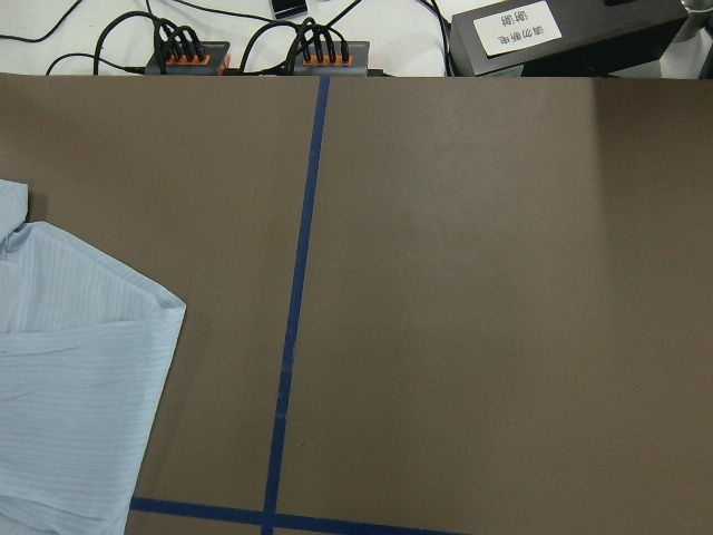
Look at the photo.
- Estimate depth: pixel 183,19. Answer in a sentence.
- Pixel 183,19 sits 67.8 cm from the camera.
- Which is nearest the camera out of pixel 155,291 and pixel 431,70? Answer in a sentence.
- Comparing pixel 155,291 and pixel 431,70, the smaller distance from the camera belongs to pixel 155,291.
- Is pixel 90,342 at a shallower depth than pixel 397,50? True or false?
- True
- What's the distance to pixel 668,157 from the camera position? Answer in a sentence.
- The distance from the camera to pixel 668,157 is 45.2 cm.
- Need depth of pixel 457,369 from the camera. Answer in a sentence.
- Looking through the camera, pixel 457,369 is about 42.1 cm away.
